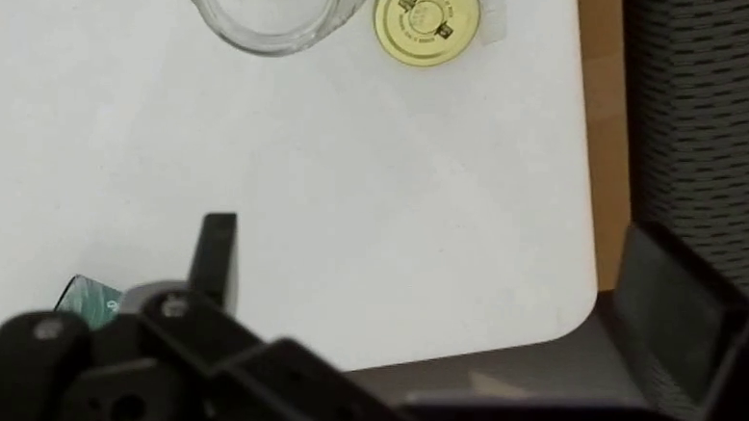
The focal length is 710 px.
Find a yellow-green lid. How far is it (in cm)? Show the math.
Location: (427, 14)
Edges: (374, 14), (479, 14)
Size in the image = 479 − 374 = 105 px
Real size ≈ 6.6 cm
Depth = focal length × real size / size in the image = 710 × 6.6 / 105 = 44.6 cm
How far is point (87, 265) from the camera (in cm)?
56.4
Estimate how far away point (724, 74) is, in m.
0.514
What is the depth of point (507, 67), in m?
0.467
